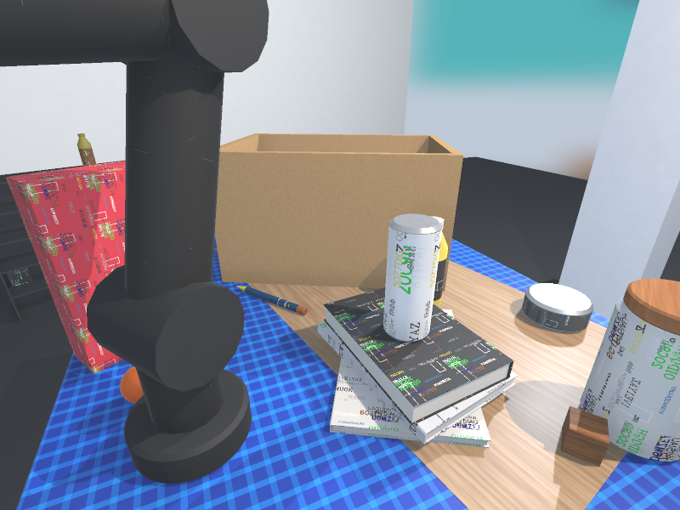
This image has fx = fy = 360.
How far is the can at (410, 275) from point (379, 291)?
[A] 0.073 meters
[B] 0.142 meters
B
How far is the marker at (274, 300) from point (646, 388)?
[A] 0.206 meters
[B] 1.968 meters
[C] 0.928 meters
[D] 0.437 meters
D
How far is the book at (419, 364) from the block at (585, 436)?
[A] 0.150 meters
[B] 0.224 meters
A
